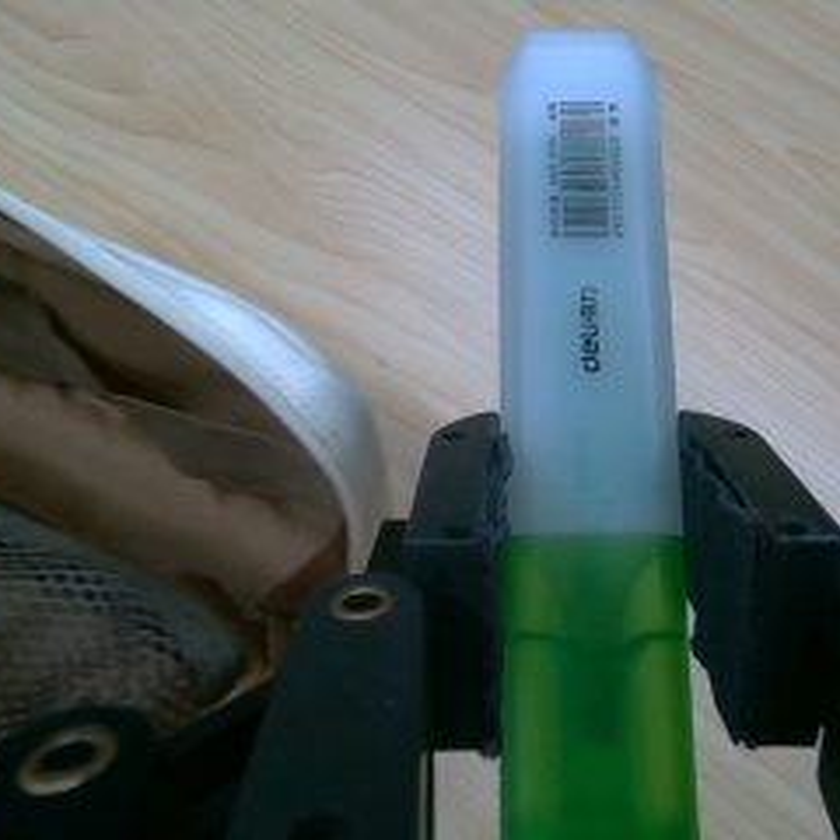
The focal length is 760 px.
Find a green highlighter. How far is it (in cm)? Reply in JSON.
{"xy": [600, 740], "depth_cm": 7.3}
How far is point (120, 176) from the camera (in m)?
0.310
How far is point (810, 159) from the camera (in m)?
0.305
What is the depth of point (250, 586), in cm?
23.0
